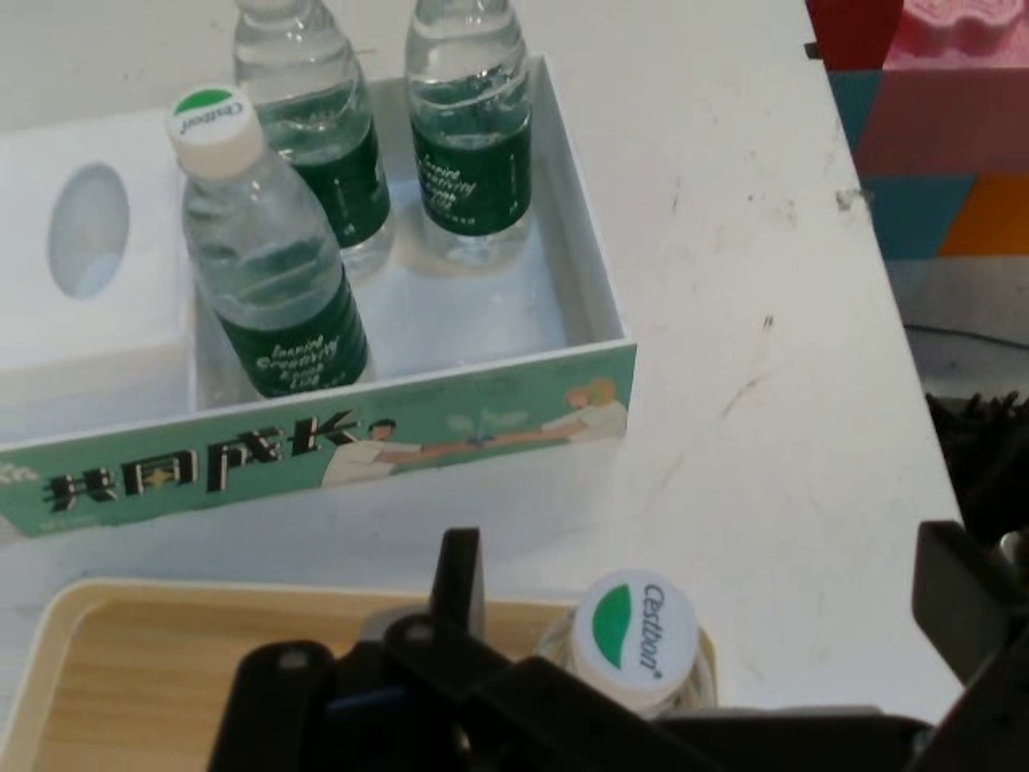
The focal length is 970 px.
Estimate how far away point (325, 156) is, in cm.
46.2
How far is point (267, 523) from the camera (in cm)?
47.5
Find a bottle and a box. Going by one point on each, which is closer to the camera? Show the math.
Bottle: pixel (467, 47), depth ~ 42.6 cm
Box: pixel (444, 320), depth ~ 53.1 cm
Depths: 42.6 < 53.1
Closer to the camera: bottle
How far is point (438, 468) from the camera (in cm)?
48.7
